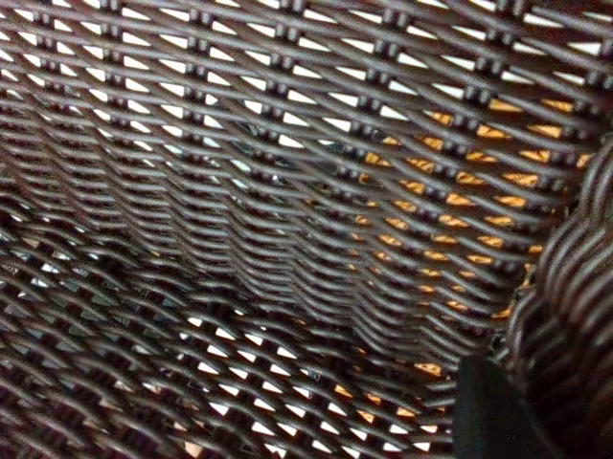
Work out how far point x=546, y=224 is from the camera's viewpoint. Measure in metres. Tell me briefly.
From the lens, point x=546, y=224 is about 0.147 metres away.
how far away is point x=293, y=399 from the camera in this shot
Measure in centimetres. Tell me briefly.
From the viewpoint of this photo, point x=293, y=399 is 19.2 centimetres away.
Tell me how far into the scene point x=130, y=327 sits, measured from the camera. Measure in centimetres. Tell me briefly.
From the lens, point x=130, y=327 is about 21.0 centimetres away.
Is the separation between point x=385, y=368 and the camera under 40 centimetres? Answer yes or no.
yes
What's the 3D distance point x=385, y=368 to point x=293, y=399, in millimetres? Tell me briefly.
Straight-line distance, point x=385, y=368 to point x=293, y=399: 32 millimetres.
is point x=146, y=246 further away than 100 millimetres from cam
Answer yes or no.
yes
